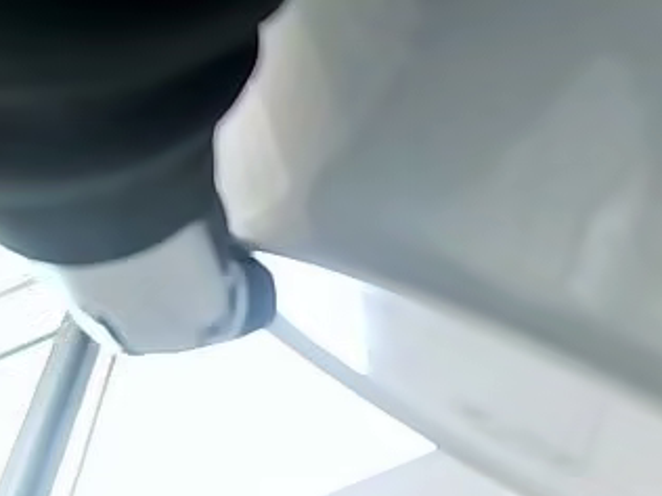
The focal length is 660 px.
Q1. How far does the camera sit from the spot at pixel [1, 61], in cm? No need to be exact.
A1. 6

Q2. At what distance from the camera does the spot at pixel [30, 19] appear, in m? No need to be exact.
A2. 0.05

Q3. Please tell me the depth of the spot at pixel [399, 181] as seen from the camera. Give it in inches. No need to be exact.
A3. 3

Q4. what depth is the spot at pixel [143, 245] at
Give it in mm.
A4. 83

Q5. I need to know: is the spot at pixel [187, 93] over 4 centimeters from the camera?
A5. yes

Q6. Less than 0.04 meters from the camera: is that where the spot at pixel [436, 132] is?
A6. no

